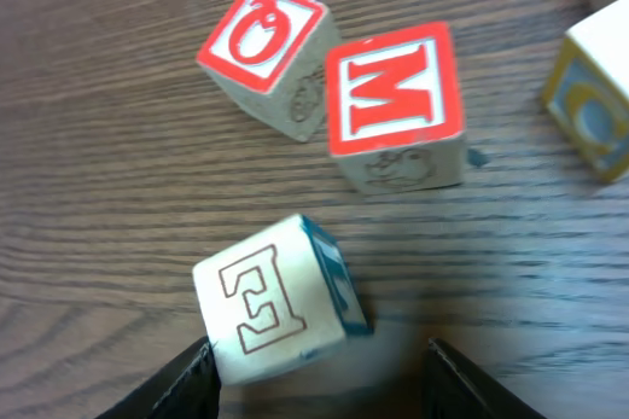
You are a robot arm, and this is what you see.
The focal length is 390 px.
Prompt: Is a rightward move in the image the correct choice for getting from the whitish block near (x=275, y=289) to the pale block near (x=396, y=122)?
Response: Yes

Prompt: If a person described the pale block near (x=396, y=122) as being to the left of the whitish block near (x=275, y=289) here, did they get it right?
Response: No

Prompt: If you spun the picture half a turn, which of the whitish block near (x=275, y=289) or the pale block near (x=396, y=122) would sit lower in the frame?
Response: The pale block

